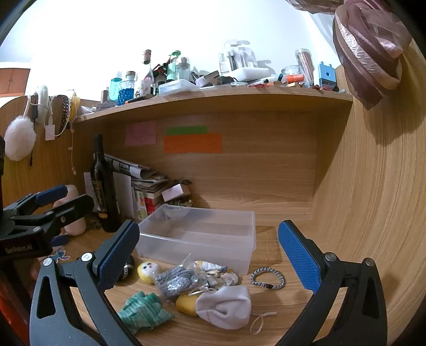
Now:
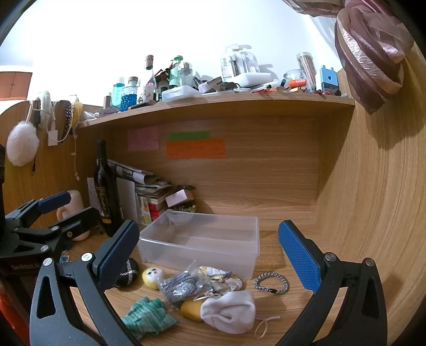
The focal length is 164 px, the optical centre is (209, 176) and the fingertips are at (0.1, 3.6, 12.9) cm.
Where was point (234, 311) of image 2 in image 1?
[229, 306]
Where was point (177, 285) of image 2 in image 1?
[172, 279]
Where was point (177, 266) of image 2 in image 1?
[173, 260]
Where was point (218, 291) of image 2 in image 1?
[213, 285]
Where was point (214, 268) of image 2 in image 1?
[210, 262]
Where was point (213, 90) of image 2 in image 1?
[210, 84]
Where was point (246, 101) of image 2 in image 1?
[243, 95]
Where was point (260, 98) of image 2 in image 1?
[257, 92]
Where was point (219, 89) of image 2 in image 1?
[216, 83]
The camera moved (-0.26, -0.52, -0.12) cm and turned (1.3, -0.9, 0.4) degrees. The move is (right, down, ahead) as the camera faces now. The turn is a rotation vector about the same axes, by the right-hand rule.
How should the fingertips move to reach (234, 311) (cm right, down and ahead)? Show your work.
Same point in image 1: (229, 306)
Lens distortion: too large to triangulate
Depth ≈ 15.5 cm
Right of the camera ≈ 3.2 cm
Down from the camera ≈ 17.4 cm
Offset = (right, down, depth) − fingertips = (3.2, 17.4, 15.5) − (0.1, 3.6, 12.9) = (3.1, 13.8, 2.6) cm
Would closing now pinch that exact spot? no
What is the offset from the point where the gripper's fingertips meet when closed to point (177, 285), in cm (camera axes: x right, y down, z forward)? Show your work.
Same point in image 1: (172, 279)
Lens distortion: too large to triangulate
Depth ≈ 21.1 cm
Right of the camera ≈ -5.0 cm
Down from the camera ≈ 17.1 cm
Offset = (right, down, depth) − fingertips = (-5.0, 17.1, 21.1) − (0.1, 3.6, 12.9) = (-5.1, 13.5, 8.2) cm
Would closing now pinch that exact spot? no
